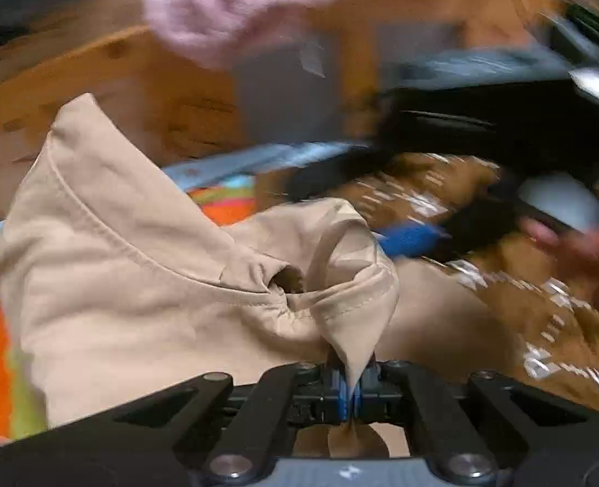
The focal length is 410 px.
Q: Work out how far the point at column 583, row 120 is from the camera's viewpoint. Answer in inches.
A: around 5.2 inches
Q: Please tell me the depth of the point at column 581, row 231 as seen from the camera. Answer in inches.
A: around 5.2 inches
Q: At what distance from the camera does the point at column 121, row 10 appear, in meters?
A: around 0.419 meters
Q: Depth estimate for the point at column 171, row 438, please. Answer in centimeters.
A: around 6.6 centimeters
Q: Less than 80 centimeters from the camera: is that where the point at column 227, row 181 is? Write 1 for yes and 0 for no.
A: 1
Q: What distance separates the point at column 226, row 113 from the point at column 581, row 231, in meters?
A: around 0.474 meters
